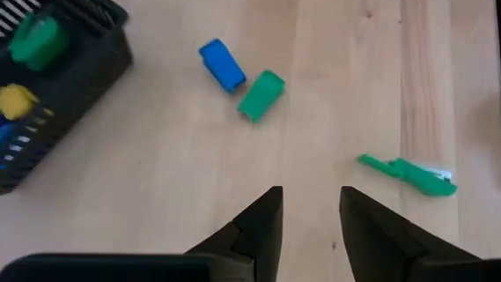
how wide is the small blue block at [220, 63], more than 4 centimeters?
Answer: No
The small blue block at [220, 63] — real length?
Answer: 3.9 centimeters
